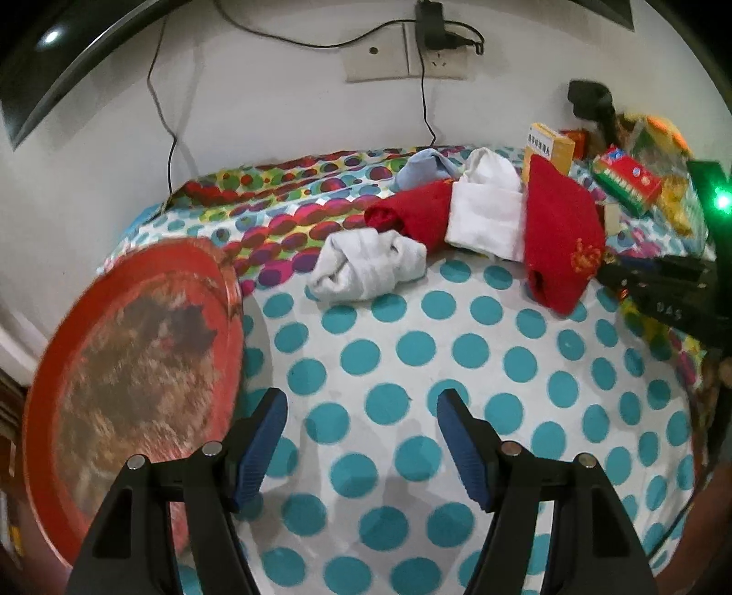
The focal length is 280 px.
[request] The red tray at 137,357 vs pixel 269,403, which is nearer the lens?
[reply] pixel 269,403
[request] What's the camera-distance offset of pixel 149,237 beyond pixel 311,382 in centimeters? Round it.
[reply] 11 cm
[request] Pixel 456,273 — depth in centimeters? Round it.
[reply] 20 cm
